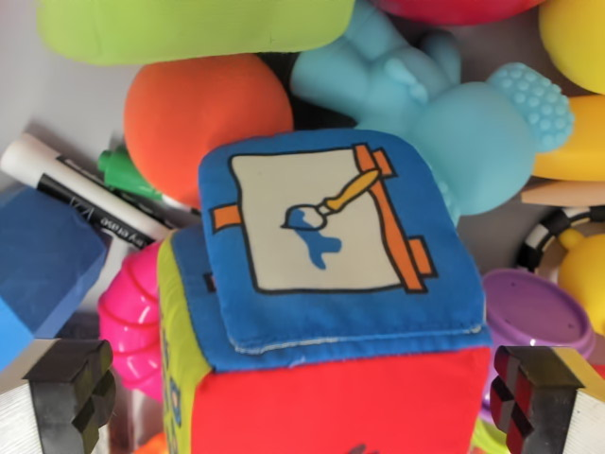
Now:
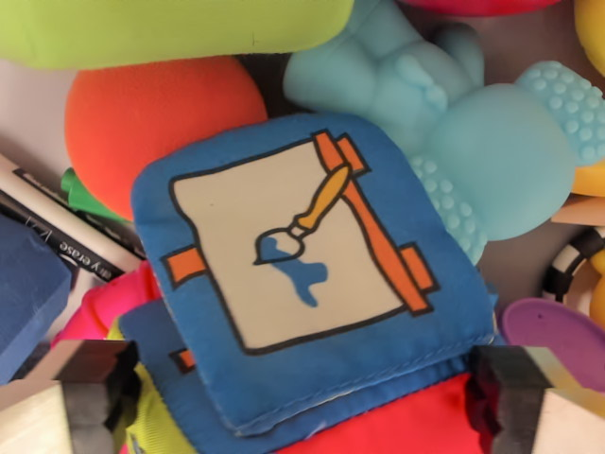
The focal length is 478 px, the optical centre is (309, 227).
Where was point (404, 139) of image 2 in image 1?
[392, 128]
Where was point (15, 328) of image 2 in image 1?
[63, 290]
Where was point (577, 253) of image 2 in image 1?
[546, 231]
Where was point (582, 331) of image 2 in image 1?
[548, 295]
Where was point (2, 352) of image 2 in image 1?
[53, 309]
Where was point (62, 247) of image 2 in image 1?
[103, 222]
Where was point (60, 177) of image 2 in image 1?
[95, 161]
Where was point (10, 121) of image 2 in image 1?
[55, 115]
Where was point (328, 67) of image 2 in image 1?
[329, 68]
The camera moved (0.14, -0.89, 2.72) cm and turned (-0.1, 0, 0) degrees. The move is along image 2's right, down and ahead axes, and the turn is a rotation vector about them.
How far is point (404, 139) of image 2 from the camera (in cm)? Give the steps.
In image 1: (392, 128)
Lens distortion: small
Corrected for the turn = (392, 128) rotated by (0.1, 0, 0) degrees = (392, 127)
Shift in x = 392 − 404 = -12 px
Pixels from centre = 392 − 309 = 83 px
Depth = (focal length × move right − pixels from centre × move ahead) ÷ shift = (478 × 0.14 − 83 × 2.72) ÷ (-12) = (66.92 − 225.76) ÷ (-12) = -158.84 ÷ (-12) = 13.2 cm
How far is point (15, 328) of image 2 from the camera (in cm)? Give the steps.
In image 1: (63, 290)
Lens distortion: small
Corrected for the turn = (63, 290) rotated by (0.1, 0, 0) degrees = (63, 289)
Shift in x = 63 − 15 = 48 px
Pixels from centre = 63 − 309 = -246 px
Depth = (focal length × move right − pixels from centre × move ahead) ÷ shift = (478 × 0.14 − (-246) × 2.72) ÷ 48 = (66.92 − (-669.12)) ÷ 48 = 736.04 ÷ 48 = 15.3 cm
